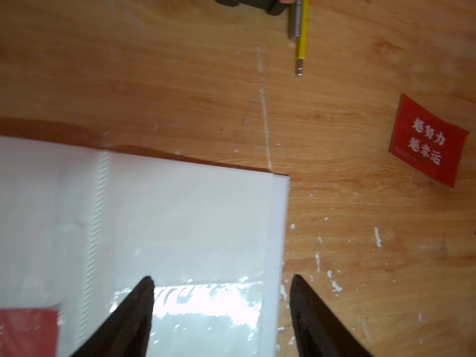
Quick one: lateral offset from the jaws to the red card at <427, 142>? Right: 32.9cm
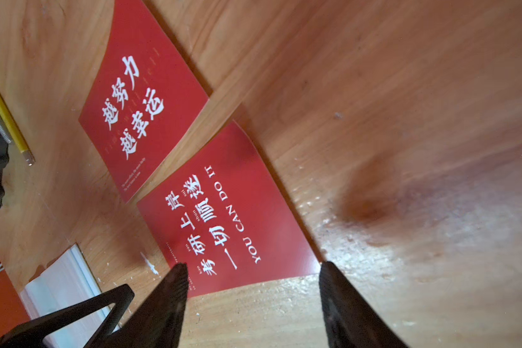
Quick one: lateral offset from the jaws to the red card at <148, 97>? Left: 7.9cm
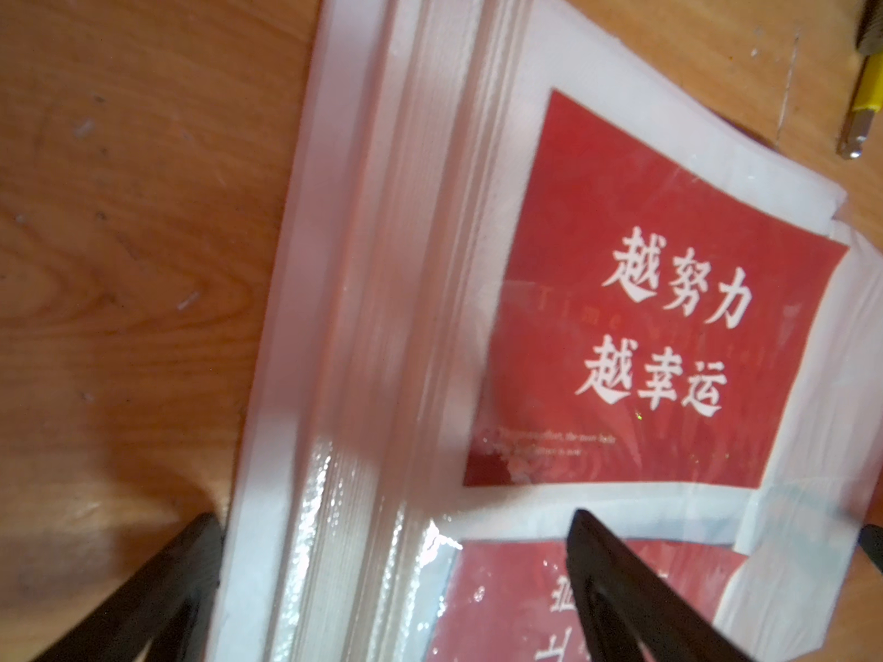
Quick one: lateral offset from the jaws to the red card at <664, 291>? Right: 9.1cm
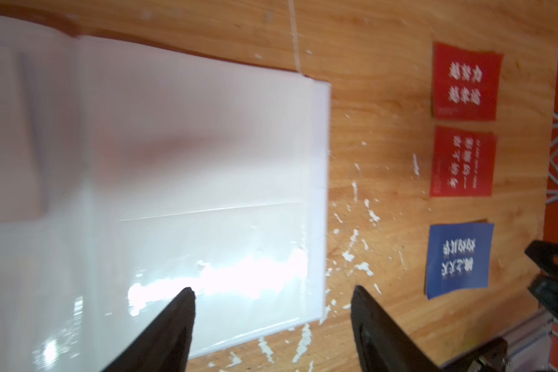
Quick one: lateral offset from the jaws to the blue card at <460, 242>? Right: 29.8cm
